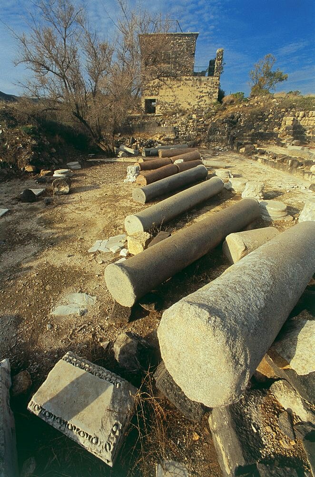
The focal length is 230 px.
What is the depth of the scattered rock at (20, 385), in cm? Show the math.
Edge pixels: (21, 371), (21, 394)
True span ≈ 26.8 cm
Span in the image = 394 - 371 = 23 px
Distance from the camera = focal length * true span / span in the image = 230 * 26.8 / 23 = 268.0 cm
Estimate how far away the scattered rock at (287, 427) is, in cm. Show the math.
Edge pixels: (285, 410), (290, 440)
True span ≈ 26.7 cm
Span in the image = sqrt((290 - 285)^2 + (440 - 410)^2) = 30 px
Distance from the camera = focal length * true span / span in the image = 230 * 26.7 / 30 = 204.7 cm
